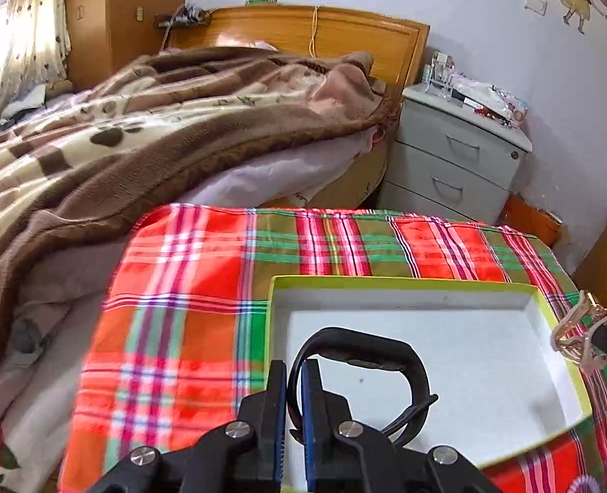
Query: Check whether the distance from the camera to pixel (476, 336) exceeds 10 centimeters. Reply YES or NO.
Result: YES
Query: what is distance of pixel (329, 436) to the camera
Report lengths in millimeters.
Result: Somewhere near 69 millimeters.
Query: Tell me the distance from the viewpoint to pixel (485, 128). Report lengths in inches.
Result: Close to 27.3 inches.
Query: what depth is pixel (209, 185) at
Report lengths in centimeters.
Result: Depth: 42.8 centimeters.
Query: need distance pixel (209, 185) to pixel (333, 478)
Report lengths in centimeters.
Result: Around 42.4 centimeters, point to point.
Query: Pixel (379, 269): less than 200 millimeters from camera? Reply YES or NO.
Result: NO
